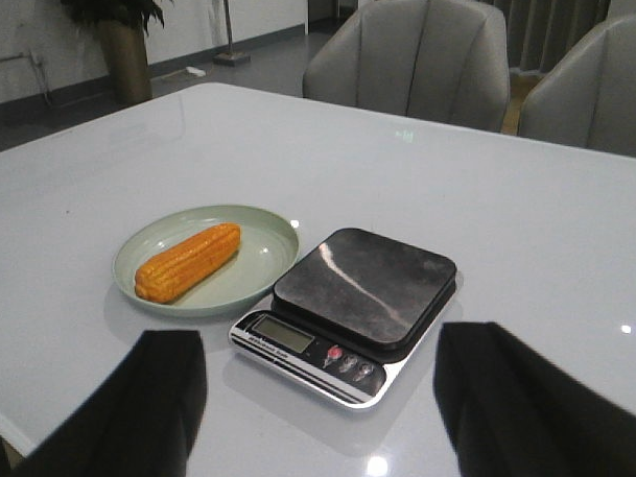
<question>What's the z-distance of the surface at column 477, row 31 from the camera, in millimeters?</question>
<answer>1108</answer>
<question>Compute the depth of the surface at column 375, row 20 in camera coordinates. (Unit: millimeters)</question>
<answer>1213</answer>
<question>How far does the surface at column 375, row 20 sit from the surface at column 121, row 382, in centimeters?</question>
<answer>125.4</answer>
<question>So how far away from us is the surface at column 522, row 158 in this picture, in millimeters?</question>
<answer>795</answer>
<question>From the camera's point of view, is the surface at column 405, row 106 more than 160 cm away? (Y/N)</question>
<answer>N</answer>
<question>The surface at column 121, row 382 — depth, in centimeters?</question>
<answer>9.7</answer>
